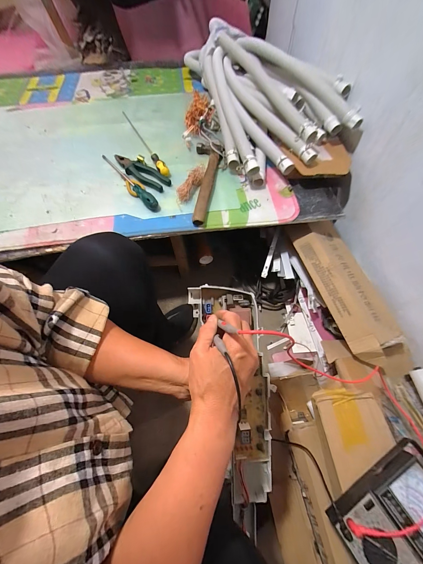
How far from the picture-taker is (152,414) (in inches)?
25.32

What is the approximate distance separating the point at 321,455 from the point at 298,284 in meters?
0.444

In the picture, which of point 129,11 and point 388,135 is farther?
point 129,11

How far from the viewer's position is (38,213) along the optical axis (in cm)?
58.3

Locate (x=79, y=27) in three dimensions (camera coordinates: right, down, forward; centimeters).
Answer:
(-56.2, -108.5, 98.6)

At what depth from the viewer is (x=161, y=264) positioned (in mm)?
754

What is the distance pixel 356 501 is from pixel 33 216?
861 mm

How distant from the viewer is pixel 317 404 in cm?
44.6

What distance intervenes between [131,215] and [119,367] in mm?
399

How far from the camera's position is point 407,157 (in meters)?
0.502

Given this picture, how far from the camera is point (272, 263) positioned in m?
0.706

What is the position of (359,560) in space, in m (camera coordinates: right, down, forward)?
(0.210, 0.394, 0.324)

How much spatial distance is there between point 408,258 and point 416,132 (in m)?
0.266

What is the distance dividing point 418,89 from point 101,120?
856 millimetres

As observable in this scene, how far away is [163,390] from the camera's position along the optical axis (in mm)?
318

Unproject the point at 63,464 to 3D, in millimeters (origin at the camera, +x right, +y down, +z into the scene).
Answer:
(-131, 162, 207)

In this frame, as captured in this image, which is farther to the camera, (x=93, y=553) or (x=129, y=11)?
(x=129, y=11)

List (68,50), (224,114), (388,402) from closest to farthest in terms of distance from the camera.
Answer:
(388,402) < (224,114) < (68,50)

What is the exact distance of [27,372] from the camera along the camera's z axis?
0.226 meters

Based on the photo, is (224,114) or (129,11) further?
(129,11)

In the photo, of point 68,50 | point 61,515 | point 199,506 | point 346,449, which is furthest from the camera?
point 68,50

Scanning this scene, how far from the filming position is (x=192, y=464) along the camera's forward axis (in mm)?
217

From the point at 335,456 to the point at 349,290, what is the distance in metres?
0.359
